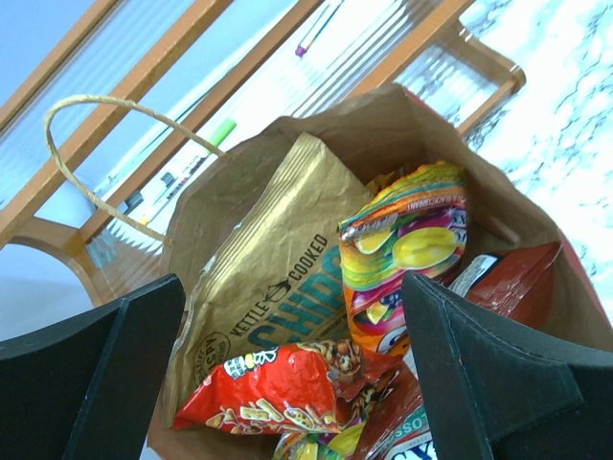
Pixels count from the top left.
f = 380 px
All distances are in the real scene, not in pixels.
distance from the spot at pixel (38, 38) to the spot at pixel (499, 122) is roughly 0.566 metres
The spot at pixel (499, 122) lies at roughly 0.441 metres from the camera.
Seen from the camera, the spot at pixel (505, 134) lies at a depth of 0.436 metres.
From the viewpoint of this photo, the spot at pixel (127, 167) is 0.663 metres away.
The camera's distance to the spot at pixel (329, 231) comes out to 0.280 metres.
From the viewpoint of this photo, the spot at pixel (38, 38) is 0.454 metres away.
